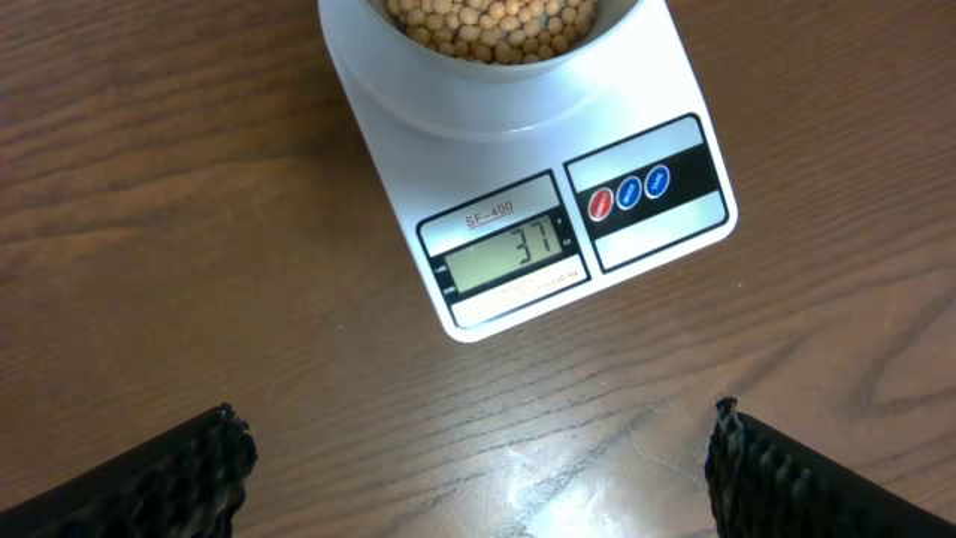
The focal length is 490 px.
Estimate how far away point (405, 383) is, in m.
0.24
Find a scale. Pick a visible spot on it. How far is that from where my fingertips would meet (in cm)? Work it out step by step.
Where the fingertips would meet: pixel (476, 441), depth ~ 9.5 cm
Scale: pixel (553, 171), depth ~ 22.2 cm
Ahead = object depth - fingertip depth = 22.2 - 9.5 = 12.7 cm
Right of the fingertips ~ 3.4 cm
Down from the fingertips ~ -7.9 cm
Total distance = sqrt(ahead**2 + right**2 + down**2) = sqrt(12.7**2 + 3.4**2 + (-7.9)**2) = 15.3 cm
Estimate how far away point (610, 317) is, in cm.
24.4
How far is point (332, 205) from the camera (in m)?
0.24
